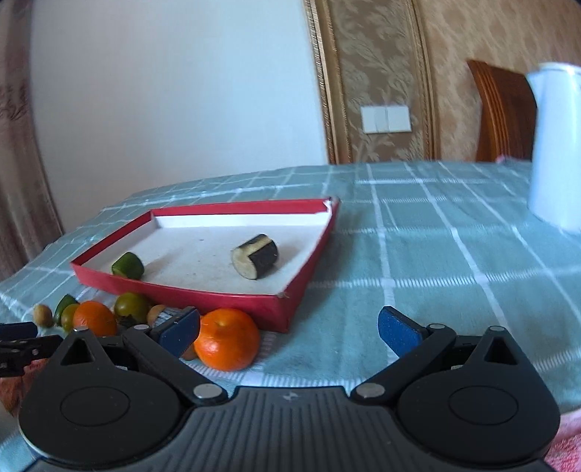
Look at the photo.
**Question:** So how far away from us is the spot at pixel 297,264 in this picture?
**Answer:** Approx. 27.7 centimeters.

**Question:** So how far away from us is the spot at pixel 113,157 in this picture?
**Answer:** Approx. 91.4 centimeters.

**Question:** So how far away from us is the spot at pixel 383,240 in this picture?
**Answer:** Approx. 30.0 centimeters.

